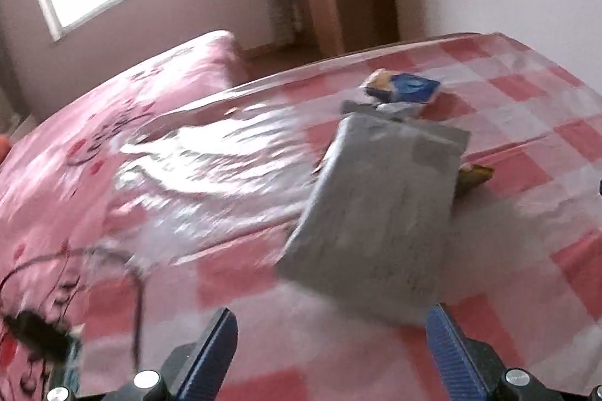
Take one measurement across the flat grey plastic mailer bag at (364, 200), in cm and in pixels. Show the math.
Physical span ≈ 8.9 cm
Edge pixels: (315, 180), (448, 235)
Span in the image = √((448 - 315)² + (235 - 180)²) = 144 px
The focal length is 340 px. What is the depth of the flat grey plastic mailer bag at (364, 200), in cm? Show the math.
Distance = focal length × physical span / span in the image = 340 × 8.9 / 144 = 21.0 cm
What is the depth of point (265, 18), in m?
2.13
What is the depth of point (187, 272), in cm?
22.7
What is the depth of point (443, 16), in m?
1.06
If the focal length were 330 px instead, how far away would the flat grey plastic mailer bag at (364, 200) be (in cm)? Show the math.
Distance = focal length × physical span / span in the image = 330 × 8.9 / 144 = 20.4 cm
